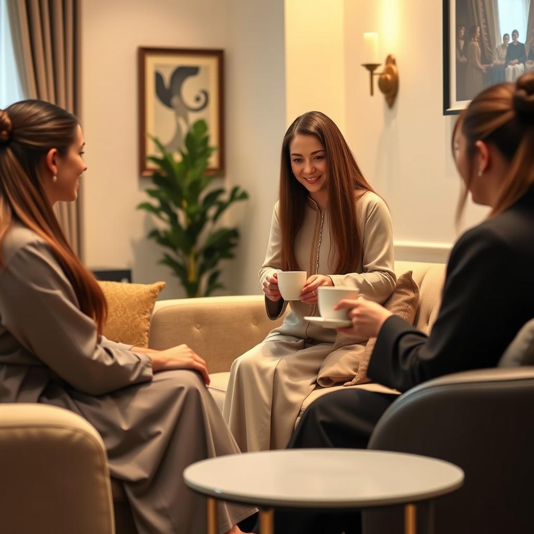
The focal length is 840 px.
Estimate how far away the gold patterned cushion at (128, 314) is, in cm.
361.5
